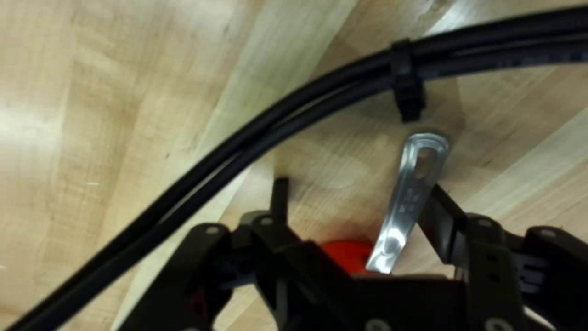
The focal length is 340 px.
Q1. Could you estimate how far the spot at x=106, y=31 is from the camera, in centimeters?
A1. 11.7 cm.

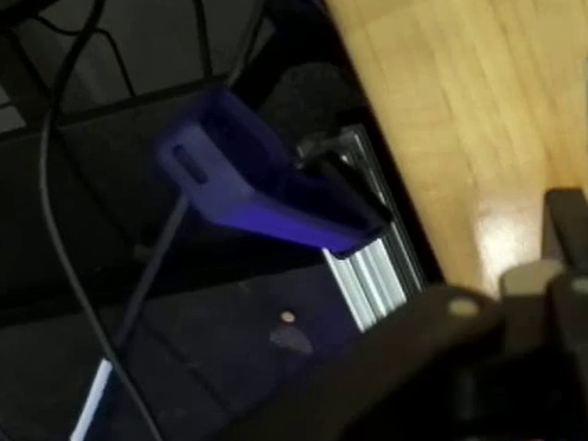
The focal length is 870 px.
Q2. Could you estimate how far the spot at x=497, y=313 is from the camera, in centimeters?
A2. 11.7 cm.

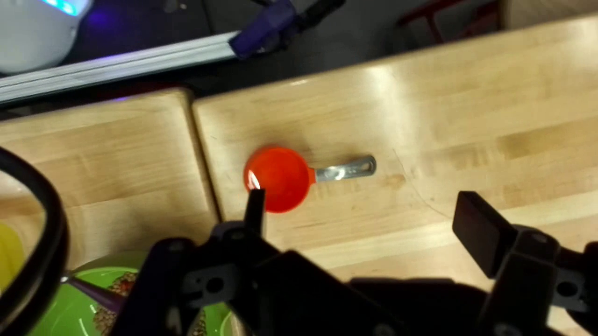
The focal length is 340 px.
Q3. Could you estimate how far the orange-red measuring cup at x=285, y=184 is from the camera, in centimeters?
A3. 34.7 cm.

